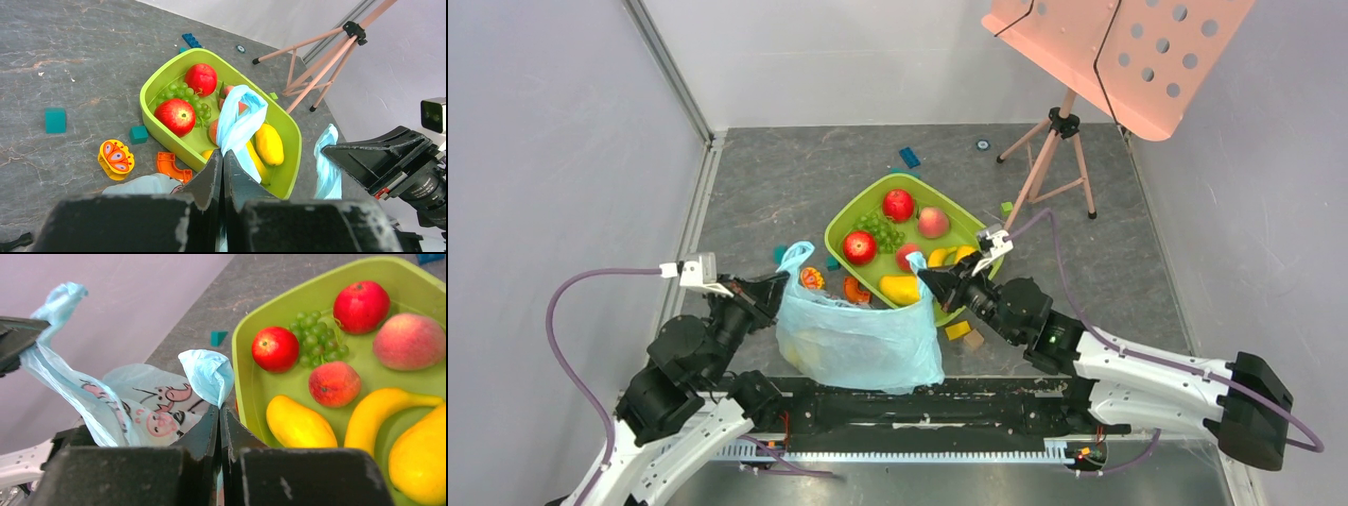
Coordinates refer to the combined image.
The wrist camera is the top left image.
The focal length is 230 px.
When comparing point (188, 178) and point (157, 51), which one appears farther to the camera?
point (157, 51)

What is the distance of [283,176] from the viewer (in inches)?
20.06

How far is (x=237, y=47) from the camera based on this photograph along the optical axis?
791 millimetres

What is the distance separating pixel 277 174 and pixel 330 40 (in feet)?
2.393

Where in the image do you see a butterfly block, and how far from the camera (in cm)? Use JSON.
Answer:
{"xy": [116, 156], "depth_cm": 36.3}

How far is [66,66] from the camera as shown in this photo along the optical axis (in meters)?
0.430

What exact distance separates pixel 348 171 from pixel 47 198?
1.391 feet

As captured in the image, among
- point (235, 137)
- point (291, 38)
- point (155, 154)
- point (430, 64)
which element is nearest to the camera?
point (235, 137)

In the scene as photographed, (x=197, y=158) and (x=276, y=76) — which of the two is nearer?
(x=197, y=158)

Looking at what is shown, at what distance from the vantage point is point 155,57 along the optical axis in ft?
1.857

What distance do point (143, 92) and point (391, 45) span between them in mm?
836

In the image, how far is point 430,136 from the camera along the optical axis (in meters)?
0.304

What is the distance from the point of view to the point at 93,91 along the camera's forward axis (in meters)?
0.433

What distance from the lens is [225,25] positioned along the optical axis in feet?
2.619

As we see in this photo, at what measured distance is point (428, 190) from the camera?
0.966ft

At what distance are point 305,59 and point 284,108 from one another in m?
0.430

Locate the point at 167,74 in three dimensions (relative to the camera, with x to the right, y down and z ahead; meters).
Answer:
(-0.124, -0.110, 0.478)

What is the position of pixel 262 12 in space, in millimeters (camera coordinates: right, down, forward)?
(126, -401, 793)
